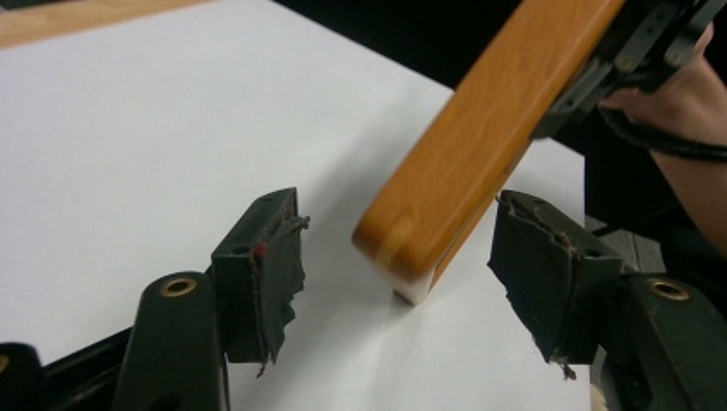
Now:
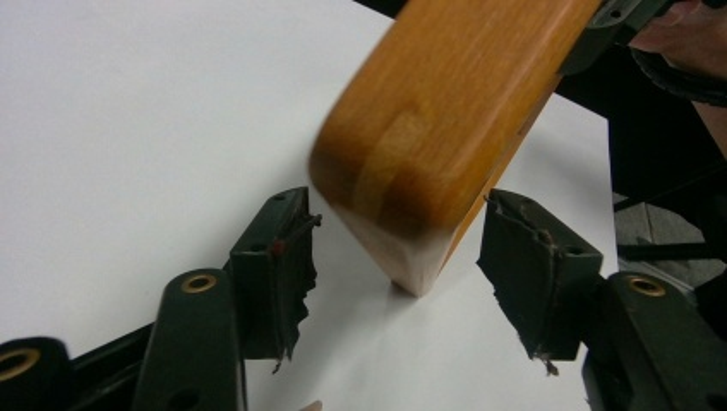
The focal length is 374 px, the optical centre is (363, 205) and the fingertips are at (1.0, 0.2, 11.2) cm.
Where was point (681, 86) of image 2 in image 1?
[639, 135]
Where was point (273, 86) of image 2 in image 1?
[289, 122]
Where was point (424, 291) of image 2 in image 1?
[420, 301]
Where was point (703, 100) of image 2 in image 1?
[656, 148]
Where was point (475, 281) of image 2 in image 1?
[478, 284]
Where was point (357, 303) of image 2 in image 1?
[353, 307]
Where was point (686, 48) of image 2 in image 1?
[642, 106]
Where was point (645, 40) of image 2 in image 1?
[611, 100]
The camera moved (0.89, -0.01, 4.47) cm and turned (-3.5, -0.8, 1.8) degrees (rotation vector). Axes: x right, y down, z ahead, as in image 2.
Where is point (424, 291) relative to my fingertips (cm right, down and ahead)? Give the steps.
Same point in image 1: (420, 301)
Lens distortion: small
Corrected for the turn = (420, 301) rotated by (3.5, 0.8, -1.8) degrees = (427, 275)
Parallax in y = 275 - 291 = -16 px
Pixels from centre = 275 - 205 = 70 px
Depth = (focal length * move down - pixels from centre * move ahead) / parallax = (374 * (-0.01) - 70 * 4.47) / (-16) = (-3.74 - 312.9) / (-16) = -316.64 / (-16) = 19.8 cm
Right of the camera = (x - centre x) * depth / focal length = (424 - 363) * 19.8 / 374 = 3.2 cm
Down from the camera = (y - centre y) * depth / focal length = (291 - 205) * 19.8 / 374 = 4.6 cm
From the fingertips = (right, down, depth) - fingertips = (3.2, 4.6, 19.8) - (1.0, 0.2, 11.2) = (2.2, 4.4, 8.6) cm
Between the fingers? no
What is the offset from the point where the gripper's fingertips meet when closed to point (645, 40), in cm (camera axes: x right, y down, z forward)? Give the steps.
Same point in image 1: (611, 100)
Lens distortion: small
Corrected for the turn = (611, 100) rotated by (3.5, 0.8, -1.8) degrees = (620, 66)
Parallax in y = 66 - 40 = 26 px
Pixels from centre = 66 - 205 = -139 px
Depth = (focal length * move down - pixels from centre * move ahead) / parallax = (374 * (-0.01) - (-139) * 4.47) / 26 = (-3.74 - (-621.33)) / 26 = 617.59 / 26 = 23.8 cm
Right of the camera ≈ 18.2 cm
Down from the camera ≈ -10.7 cm
From the fingertips = (right, down, depth) - fingertips = (18.2, -10.7, 23.8) - (1.0, 0.2, 11.2) = (17.2, -10.9, 12.6) cm
Between the fingers? no
